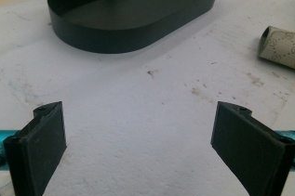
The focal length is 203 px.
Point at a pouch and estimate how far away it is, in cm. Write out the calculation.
Pixel: (291, 46)
Endpoints: (287, 66), (292, 31)
Size in the image = √((292 - 287)² + (66 - 31)²) = 35 px
Real size ≈ 3.9 cm
Depth = focal length × real size / size in the image = 203 × 3.9 / 35 = 22.6 cm
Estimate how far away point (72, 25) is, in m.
0.219
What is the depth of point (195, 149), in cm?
16.2
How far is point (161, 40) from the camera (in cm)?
26.3
